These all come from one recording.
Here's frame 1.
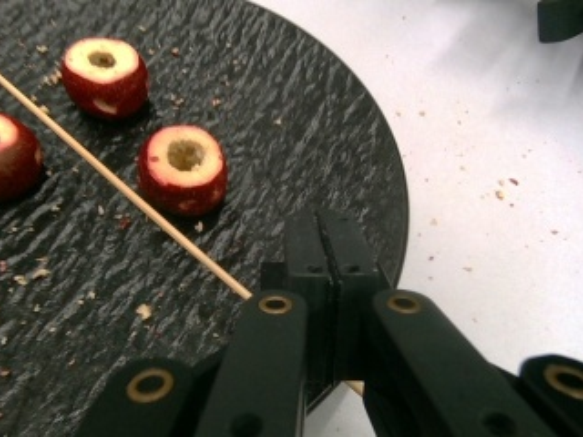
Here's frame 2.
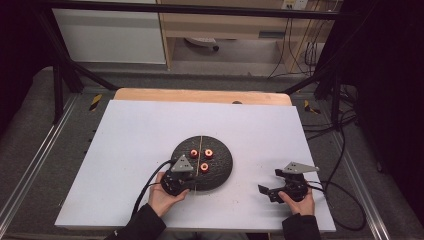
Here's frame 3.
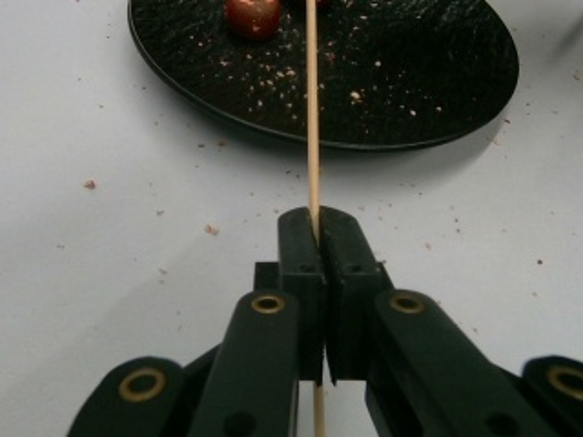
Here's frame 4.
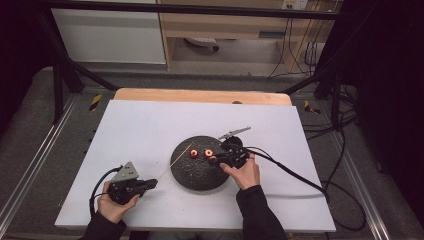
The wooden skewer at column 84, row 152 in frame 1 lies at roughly 14 centimeters from the camera.
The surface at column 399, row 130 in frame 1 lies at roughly 20 centimeters from the camera.
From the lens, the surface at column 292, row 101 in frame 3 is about 19 centimeters away.
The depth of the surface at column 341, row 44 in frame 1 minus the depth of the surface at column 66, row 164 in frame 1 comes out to 8 centimeters.
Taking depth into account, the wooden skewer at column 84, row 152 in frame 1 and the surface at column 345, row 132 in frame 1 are 10 centimeters apart.
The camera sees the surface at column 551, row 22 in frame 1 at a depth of 23 centimeters.
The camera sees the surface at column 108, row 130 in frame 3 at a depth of 18 centimeters.
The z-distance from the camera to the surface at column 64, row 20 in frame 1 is 17 centimeters.
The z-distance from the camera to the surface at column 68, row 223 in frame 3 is 15 centimeters.
